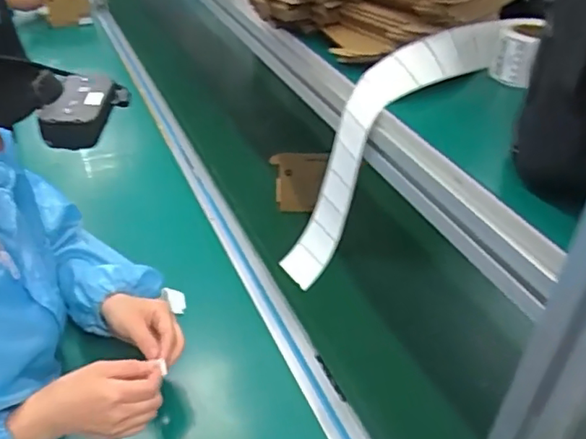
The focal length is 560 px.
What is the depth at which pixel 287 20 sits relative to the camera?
1.917ft

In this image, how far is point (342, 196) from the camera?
56.3cm

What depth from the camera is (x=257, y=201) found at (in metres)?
1.09

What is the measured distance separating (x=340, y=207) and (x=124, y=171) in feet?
3.02

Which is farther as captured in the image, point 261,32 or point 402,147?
point 261,32

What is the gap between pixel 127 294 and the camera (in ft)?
2.39

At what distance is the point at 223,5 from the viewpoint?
79.6 cm

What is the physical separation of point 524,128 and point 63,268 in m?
0.67

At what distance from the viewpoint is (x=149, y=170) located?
1355 mm

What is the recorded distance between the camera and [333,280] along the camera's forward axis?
3.230ft

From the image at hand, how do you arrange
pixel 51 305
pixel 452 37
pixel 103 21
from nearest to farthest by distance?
pixel 452 37
pixel 51 305
pixel 103 21

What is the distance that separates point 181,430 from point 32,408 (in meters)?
0.20

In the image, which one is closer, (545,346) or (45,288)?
(545,346)

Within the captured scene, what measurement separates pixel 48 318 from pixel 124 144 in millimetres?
752

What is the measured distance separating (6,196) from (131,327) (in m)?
0.21

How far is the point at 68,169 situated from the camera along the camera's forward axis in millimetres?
1244

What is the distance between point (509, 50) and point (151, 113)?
99.4 cm

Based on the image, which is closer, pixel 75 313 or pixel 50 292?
pixel 50 292

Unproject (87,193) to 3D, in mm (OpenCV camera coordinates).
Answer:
(-462, -58, 1275)

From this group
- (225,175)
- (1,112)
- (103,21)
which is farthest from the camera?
(103,21)

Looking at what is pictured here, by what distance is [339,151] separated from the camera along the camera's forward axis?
0.55 metres

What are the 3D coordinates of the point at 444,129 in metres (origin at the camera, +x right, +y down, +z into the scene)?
(0.150, -0.089, 0.558)

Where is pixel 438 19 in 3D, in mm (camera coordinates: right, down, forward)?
(126, -173, 489)
